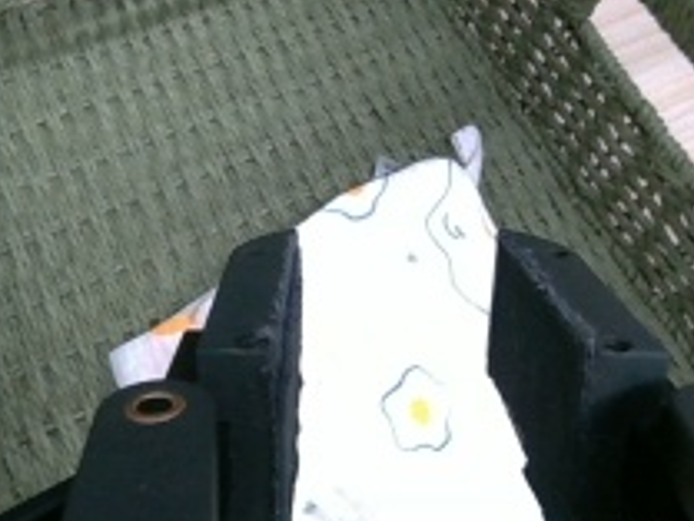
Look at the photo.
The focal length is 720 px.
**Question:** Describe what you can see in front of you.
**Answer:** My two black gripper fingers are on either side of a white, fabric-like item with thin dark line drawings and spots of yellow and orange. It lies on a greenish-grey woven surface that looks like the inside of a basket. A more open weave rises along the right side, with a pale striped surface beyond it in the top right corner.

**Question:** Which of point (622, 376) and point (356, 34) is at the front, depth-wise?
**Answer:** point (622, 376)

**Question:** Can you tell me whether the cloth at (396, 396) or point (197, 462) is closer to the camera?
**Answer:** point (197, 462)

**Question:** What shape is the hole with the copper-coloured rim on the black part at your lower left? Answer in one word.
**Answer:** Oval

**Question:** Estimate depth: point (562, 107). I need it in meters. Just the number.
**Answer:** 0.297

